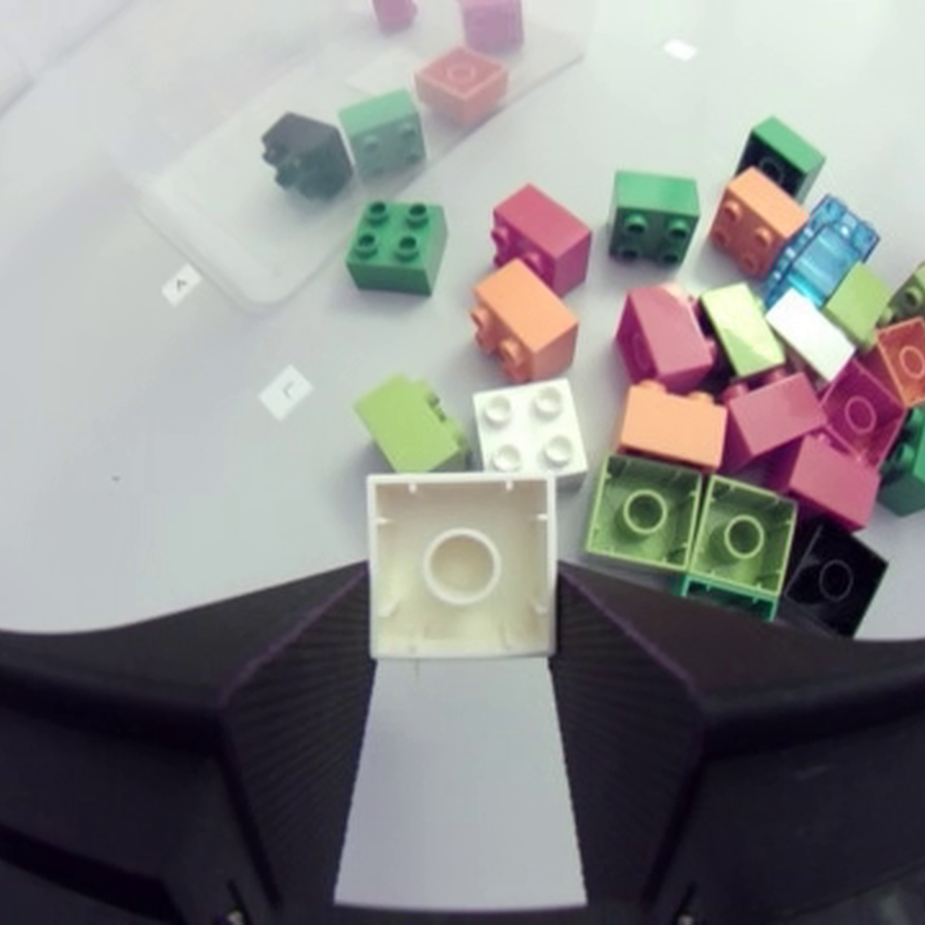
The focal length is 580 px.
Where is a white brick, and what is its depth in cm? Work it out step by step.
Pixel: (463, 553)
Opposite edges: (460, 474), (463, 656)
Apparent size = √((463 - 460)² + (656 - 474)²) = 182 px
Physical size ≈ 3.3 cm
Depth = focal length · physical size / apparent size = 580 · 3.3 / 182 = 10.5 cm
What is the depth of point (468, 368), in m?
0.212
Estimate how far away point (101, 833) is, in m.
0.029
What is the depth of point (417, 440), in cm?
17.1
